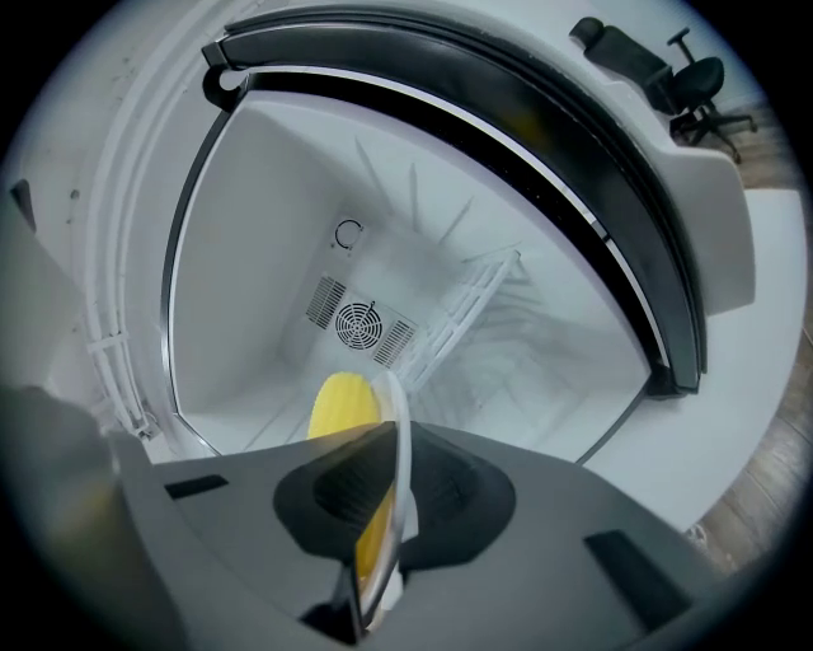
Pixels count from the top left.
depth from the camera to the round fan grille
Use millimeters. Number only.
321

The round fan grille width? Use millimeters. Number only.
81

